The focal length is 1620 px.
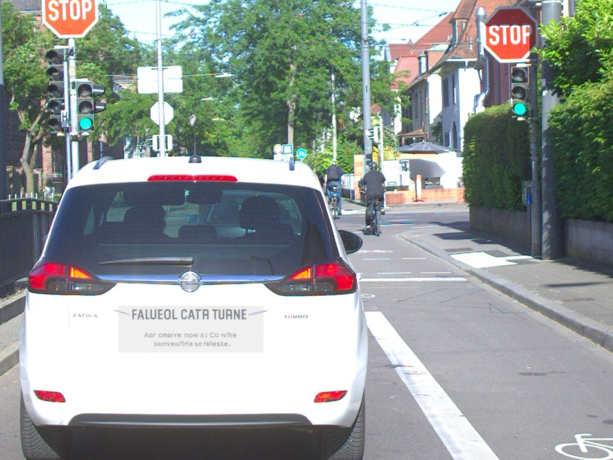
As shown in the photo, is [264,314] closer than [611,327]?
Yes

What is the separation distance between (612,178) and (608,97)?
110 centimetres

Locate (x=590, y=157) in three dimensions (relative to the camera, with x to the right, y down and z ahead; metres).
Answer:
(4.05, -1.02, 23.19)

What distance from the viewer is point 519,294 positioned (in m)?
20.4

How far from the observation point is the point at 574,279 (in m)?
20.6

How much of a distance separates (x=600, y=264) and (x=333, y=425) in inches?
625

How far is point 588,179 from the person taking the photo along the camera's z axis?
2337 cm

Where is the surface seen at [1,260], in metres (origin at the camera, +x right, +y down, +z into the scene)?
(-2.94, 0.29, 15.59)

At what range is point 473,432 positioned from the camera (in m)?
9.90

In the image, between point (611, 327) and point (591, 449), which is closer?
point (591, 449)

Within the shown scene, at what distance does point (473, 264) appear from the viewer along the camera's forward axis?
85.0ft

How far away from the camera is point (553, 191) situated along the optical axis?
26392mm

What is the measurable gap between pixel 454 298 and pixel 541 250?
8.64 m

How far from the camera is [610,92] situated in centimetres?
2155

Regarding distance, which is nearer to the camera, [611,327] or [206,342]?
[206,342]

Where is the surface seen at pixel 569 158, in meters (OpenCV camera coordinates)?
(3.97, -1.07, 24.51)

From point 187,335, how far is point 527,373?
18.0 feet

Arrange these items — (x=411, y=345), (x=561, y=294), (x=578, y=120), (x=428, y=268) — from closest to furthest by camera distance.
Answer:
(x=411, y=345)
(x=561, y=294)
(x=578, y=120)
(x=428, y=268)

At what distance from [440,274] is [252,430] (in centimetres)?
1651

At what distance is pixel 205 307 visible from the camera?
765cm

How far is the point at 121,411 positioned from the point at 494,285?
582 inches

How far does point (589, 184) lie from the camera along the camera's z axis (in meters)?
23.4

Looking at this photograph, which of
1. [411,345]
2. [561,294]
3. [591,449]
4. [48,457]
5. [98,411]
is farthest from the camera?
[561,294]
